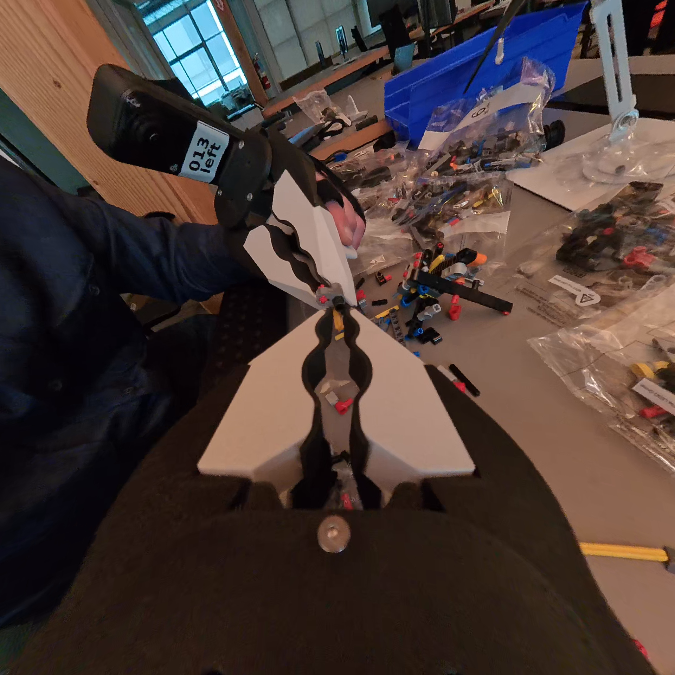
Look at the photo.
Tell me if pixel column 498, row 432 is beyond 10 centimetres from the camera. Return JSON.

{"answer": false}

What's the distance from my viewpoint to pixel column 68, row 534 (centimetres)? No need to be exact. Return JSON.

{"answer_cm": 29}

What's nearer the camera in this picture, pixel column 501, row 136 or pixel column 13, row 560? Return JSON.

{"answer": "pixel column 13, row 560"}

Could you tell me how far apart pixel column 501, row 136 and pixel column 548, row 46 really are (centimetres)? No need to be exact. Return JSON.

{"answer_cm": 23}

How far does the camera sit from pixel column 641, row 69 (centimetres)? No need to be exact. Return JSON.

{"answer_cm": 45}

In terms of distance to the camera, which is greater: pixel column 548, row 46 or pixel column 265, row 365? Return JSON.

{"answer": "pixel column 548, row 46"}

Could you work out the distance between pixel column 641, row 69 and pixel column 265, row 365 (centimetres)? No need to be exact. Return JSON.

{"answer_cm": 75}

